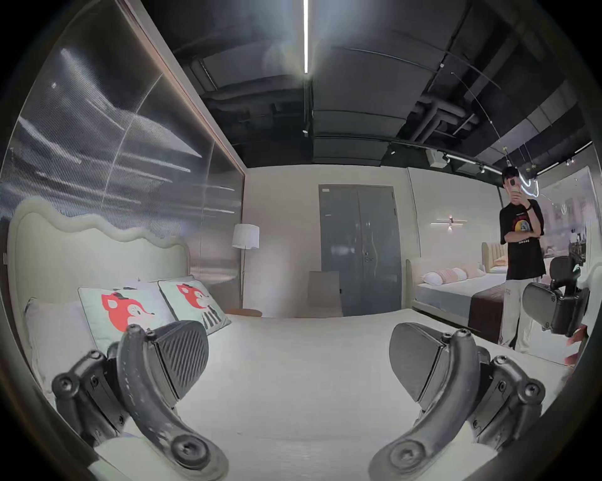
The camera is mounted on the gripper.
> How far off is the spot at pixel (373,108) from whoever took this picture? Round it. Don't use digits.
One hundred seventy-three centimetres
> Give the depth of the spot at pixel (375,243) relative to the camera. Round it. Don't use digits.
Two hundred ninety-one centimetres
> how much behind the spot at pixel (394,116) is the spot at pixel (388,292)
Round it. Don't use digits.
One hundred one centimetres
